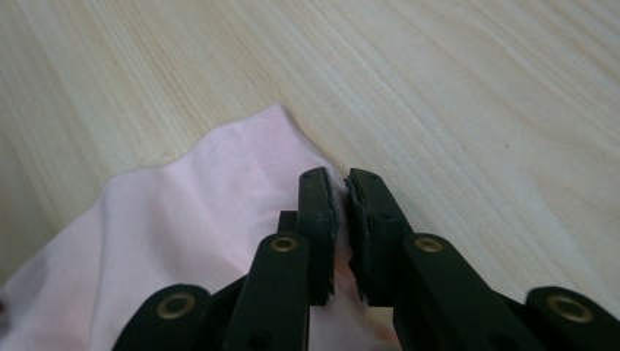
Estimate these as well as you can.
Seen from the camera, of the point at (184,155) and the sock seen at (182,242) the further one is the point at (184,155).
When the point at (559,187) and the point at (106,318) are compared by camera distance, the farther is the point at (559,187).
In camera coordinates, the point at (164,228) has a depth of 105 millimetres.
Of the point at (401,54) and the point at (217,263), the one farther from the camera is the point at (401,54).
The point at (40,272) lies at roughly 123 millimetres from the camera.
